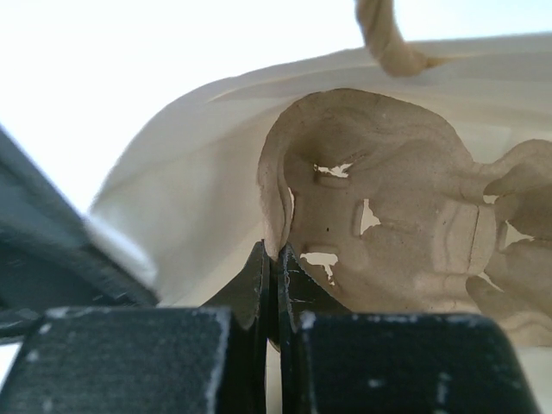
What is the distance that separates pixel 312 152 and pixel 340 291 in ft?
0.222

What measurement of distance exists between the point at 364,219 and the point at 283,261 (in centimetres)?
6.7

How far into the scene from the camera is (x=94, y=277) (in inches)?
3.46

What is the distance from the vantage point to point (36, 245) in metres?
0.076

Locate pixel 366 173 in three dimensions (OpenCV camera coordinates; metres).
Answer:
(0.040, -0.014, 0.157)

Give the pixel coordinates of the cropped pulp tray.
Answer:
(388,198)

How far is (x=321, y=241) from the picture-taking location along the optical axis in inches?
6.43

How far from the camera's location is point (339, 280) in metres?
0.163

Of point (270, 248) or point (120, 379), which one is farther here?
point (270, 248)

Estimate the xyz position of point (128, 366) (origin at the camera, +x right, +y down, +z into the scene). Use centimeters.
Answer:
(-1.4, 1.5, 3.1)

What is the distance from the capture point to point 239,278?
0.100 meters

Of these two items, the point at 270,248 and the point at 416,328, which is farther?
the point at 270,248

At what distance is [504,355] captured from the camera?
3.1cm

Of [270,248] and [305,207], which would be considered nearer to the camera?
[270,248]

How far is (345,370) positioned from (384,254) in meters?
0.140

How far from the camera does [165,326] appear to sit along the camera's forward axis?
33mm

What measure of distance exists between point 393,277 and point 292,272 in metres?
0.077

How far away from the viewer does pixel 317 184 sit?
15.7cm
